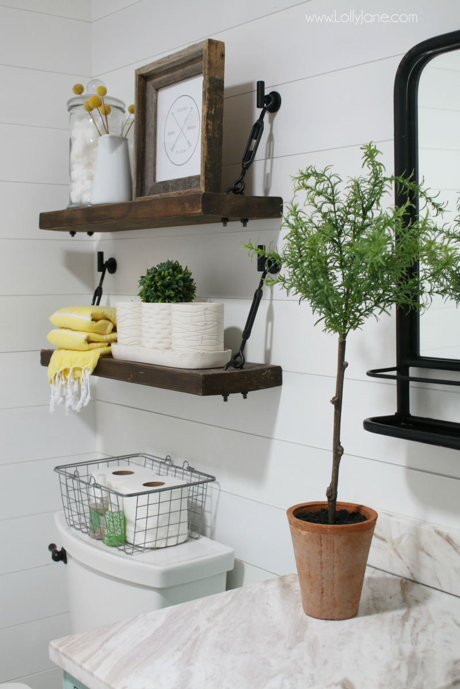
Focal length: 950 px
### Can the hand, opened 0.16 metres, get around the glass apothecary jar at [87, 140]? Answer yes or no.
Yes.

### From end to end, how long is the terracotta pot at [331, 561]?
0.18 metres.

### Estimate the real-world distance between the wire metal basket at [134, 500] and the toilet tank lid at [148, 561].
0.12 metres.

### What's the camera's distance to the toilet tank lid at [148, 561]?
1.73 metres.

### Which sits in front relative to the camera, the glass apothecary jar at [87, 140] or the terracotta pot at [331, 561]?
The terracotta pot.

